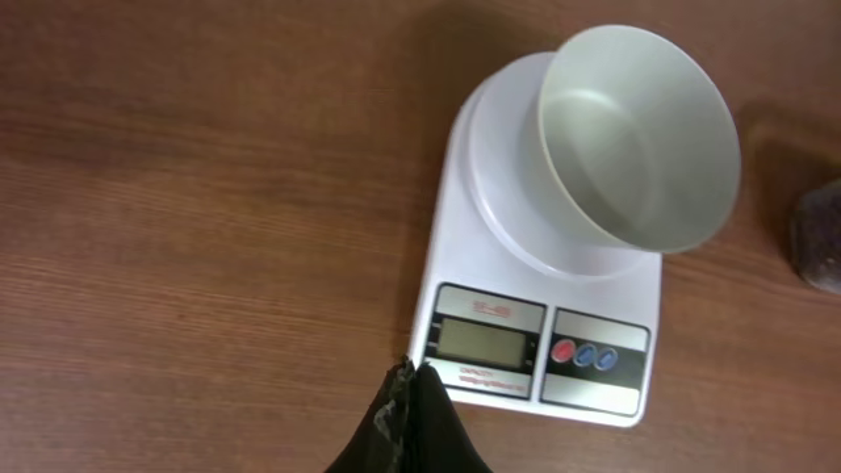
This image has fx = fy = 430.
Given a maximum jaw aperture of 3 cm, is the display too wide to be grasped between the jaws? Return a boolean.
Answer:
False
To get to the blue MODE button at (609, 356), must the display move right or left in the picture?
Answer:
Right
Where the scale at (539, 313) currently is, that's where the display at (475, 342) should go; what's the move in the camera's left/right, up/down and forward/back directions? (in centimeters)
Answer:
Right 3.9 cm, up 1.4 cm, forward 1.1 cm
